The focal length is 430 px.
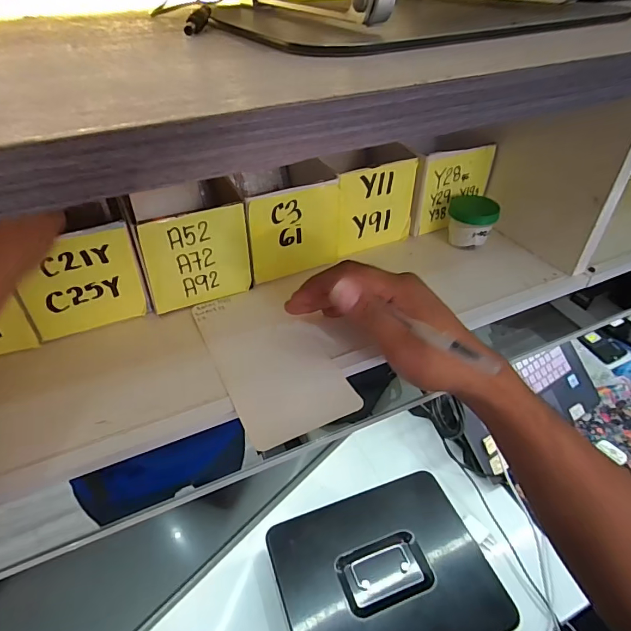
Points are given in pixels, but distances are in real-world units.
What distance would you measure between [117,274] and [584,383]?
3.213 feet

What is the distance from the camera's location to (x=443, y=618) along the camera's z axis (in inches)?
23.83

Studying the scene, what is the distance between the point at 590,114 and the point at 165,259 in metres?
0.393

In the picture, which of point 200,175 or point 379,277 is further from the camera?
point 379,277

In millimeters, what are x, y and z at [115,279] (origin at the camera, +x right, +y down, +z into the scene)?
(-170, -31, 363)

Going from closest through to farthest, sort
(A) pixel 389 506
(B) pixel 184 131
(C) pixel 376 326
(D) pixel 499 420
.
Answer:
1. (B) pixel 184 131
2. (C) pixel 376 326
3. (D) pixel 499 420
4. (A) pixel 389 506

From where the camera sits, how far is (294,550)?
0.658 metres

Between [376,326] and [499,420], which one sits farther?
[499,420]

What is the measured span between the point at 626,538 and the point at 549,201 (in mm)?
297

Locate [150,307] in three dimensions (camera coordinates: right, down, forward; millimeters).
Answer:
(-150, -8, 390)

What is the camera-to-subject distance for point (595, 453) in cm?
31.3

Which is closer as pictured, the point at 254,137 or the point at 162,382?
the point at 254,137

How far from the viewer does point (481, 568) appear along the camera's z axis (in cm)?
65.3

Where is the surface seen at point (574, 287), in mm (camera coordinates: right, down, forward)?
(254, -28, 435)

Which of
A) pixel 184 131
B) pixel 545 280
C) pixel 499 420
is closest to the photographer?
pixel 184 131

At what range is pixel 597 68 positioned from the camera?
17.7 cm

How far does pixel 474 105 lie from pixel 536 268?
33.9 cm

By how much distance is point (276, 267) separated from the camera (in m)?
0.428

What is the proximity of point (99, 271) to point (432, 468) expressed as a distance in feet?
2.368

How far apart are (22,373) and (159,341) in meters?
0.104

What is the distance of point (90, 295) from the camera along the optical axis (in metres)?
0.360

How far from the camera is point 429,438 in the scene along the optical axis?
0.883 m

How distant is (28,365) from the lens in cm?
34.3
